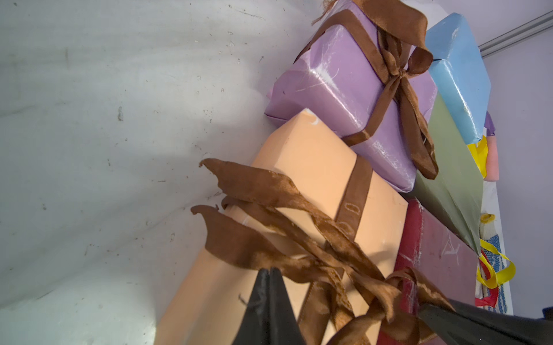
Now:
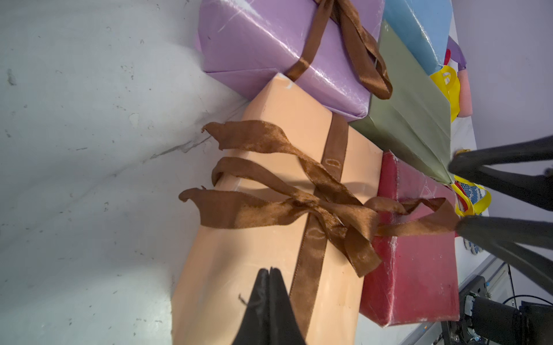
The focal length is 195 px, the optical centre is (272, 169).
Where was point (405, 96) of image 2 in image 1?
[444, 166]
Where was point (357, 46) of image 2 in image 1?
[413, 127]
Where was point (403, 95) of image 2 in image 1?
[442, 164]
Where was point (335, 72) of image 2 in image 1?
[390, 146]
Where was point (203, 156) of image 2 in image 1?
hidden
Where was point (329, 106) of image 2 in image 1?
[380, 173]
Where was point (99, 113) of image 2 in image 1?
[180, 148]
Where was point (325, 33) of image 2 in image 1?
[387, 111]
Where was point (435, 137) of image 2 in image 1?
[468, 207]
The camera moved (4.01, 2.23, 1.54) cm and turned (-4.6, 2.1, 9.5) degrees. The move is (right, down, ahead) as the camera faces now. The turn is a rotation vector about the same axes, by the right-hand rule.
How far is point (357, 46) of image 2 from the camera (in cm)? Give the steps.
In image 1: (413, 127)
Lens distortion: small, but non-square pixels can throw off triangulation
Depth ≈ 15.3 cm
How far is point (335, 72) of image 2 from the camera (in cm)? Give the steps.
In image 1: (390, 146)
Lens distortion: small
Without the rotation = (390, 146) rotated by (4.6, -2.1, -9.5) degrees = (376, 112)
Disparity in x = 376 - 335 = 41 px
Pixels from centre = 376 - 272 = 104 px
Depth = (focal length · move right - pixels from centre · move ahead) / disparity = (195 · 4.01 - 104 · 1.54) / 41 = (781.95 - 160.16) / 41 = 621.79 / 41 = 15.2 cm
